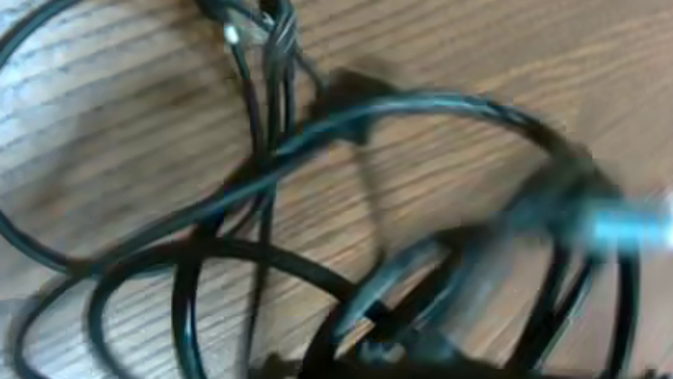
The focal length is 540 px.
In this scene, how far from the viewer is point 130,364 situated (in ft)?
0.636

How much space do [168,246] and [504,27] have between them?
0.771 feet

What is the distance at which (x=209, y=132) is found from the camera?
0.203 metres

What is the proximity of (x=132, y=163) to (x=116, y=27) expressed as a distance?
4.6cm

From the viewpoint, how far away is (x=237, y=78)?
0.684 feet

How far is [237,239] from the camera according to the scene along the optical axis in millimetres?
216

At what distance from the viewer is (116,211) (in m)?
0.184

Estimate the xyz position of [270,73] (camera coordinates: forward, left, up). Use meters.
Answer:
(0.218, 0.027, 0.047)

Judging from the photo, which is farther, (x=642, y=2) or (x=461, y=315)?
(x=642, y=2)

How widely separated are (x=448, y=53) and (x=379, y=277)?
0.411 ft

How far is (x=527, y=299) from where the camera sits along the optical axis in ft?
1.243

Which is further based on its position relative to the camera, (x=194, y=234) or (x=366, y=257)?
(x=366, y=257)

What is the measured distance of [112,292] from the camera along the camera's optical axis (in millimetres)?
187

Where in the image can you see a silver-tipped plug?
[634, 224]

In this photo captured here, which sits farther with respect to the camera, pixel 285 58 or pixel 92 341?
pixel 285 58

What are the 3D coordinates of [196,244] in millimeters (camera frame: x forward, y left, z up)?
(204, 53, -21)

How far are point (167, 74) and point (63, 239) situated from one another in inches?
2.61

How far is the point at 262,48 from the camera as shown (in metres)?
0.214
